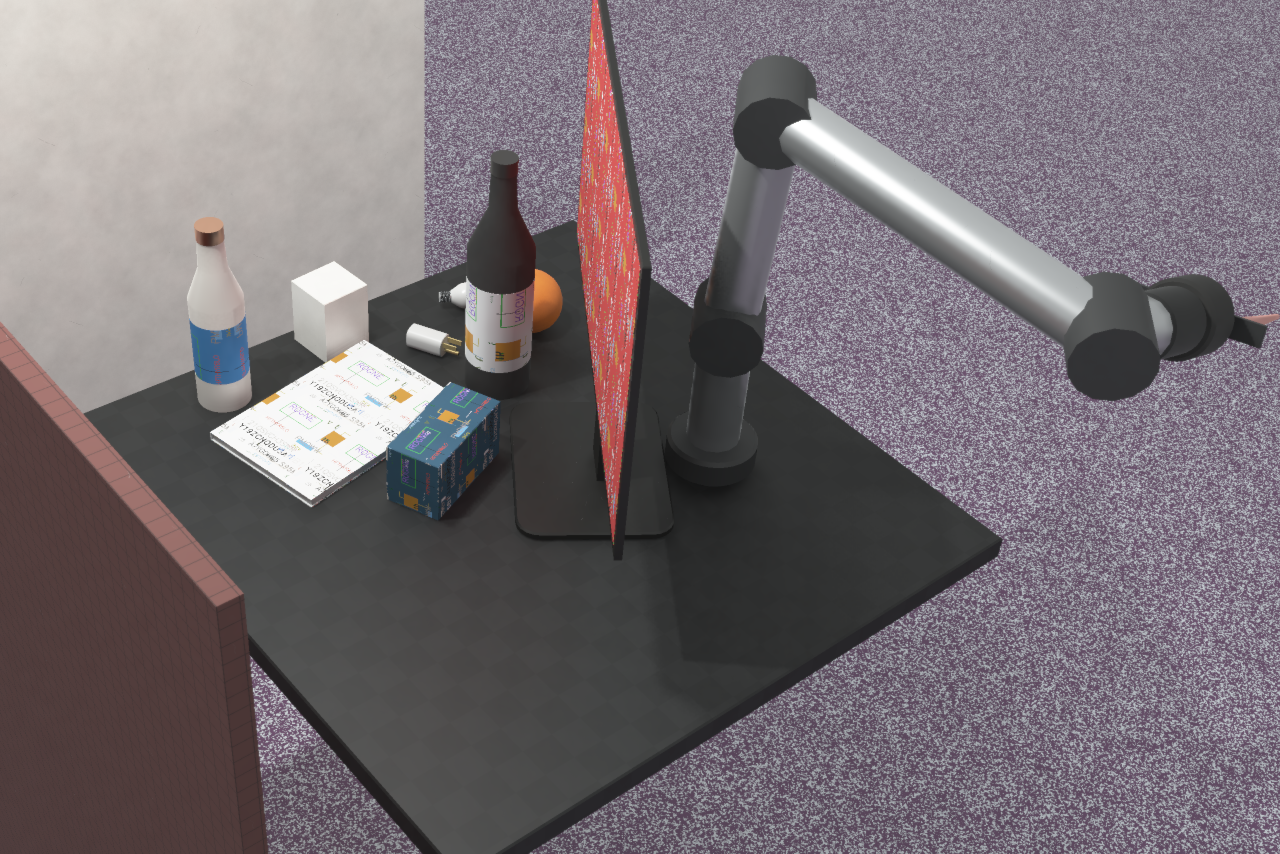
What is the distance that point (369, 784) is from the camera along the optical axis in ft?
5.234

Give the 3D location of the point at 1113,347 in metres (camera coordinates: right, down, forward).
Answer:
(0.399, -0.067, 1.469)

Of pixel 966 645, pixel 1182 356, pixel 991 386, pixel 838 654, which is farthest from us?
pixel 991 386

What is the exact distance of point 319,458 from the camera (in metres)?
1.889

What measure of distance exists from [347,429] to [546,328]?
0.964 feet

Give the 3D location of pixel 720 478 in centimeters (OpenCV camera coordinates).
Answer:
(8.8, 5.6, 191.0)

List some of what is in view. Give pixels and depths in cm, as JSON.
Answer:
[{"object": "book", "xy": [329, 422], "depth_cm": 193.6}, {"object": "box", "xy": [443, 450], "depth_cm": 181.8}]

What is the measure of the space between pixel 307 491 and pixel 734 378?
468 mm

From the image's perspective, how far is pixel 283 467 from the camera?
187.3cm

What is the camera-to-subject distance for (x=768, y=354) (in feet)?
11.628

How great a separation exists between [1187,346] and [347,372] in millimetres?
933

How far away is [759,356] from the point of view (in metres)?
1.807

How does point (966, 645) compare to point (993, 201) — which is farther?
point (993, 201)

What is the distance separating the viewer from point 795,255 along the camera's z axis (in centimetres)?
382.5

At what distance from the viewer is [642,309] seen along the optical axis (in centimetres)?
144.9

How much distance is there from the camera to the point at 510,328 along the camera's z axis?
1.943m

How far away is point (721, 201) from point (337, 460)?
2212 millimetres

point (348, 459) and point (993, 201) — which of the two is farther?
point (993, 201)
